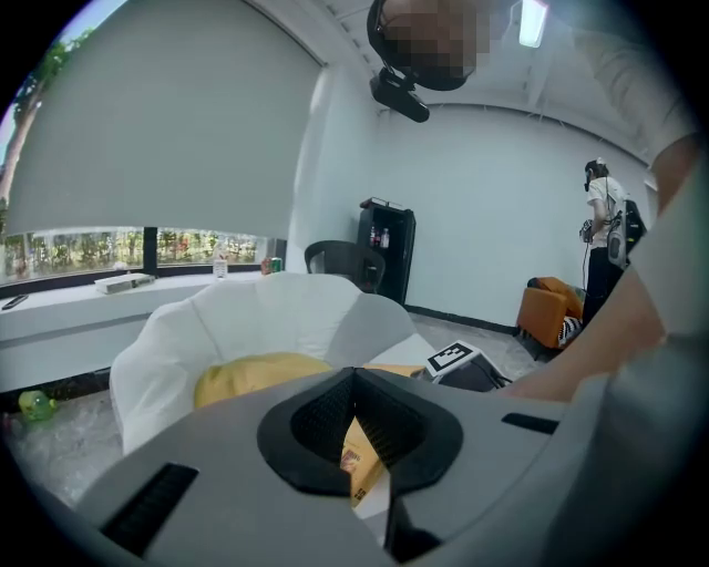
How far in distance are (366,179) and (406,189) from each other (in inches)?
19.70

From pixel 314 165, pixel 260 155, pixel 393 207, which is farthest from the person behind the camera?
pixel 393 207

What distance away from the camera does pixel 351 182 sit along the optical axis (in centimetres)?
156.1

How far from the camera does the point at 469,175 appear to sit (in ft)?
4.824

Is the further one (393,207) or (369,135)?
(369,135)

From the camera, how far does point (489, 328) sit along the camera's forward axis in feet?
4.984

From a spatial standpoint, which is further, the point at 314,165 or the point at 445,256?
the point at 445,256

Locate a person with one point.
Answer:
(606,232)

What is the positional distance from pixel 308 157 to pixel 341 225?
0.676 metres

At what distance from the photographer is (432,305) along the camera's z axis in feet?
5.998

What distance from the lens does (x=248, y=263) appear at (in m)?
1.132

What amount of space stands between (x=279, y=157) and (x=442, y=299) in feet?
6.830

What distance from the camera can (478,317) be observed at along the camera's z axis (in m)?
1.599

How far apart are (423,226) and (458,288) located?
81.0 centimetres

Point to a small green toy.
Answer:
(37, 405)

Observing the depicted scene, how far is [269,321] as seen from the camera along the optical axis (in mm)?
588

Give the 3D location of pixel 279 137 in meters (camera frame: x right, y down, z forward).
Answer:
(-0.552, -1.107, 0.951)

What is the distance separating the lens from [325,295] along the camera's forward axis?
0.682 metres

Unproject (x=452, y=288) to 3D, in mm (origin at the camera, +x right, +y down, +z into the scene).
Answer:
(1117, 43, 1713)
